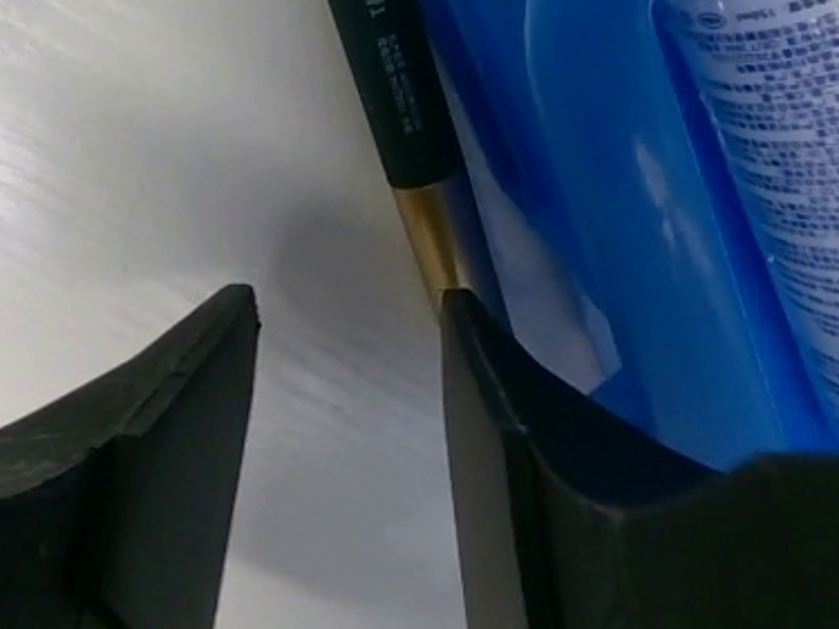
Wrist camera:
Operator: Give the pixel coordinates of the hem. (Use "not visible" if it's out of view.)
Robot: not visible
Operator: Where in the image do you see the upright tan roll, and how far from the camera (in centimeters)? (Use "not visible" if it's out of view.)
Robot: not visible
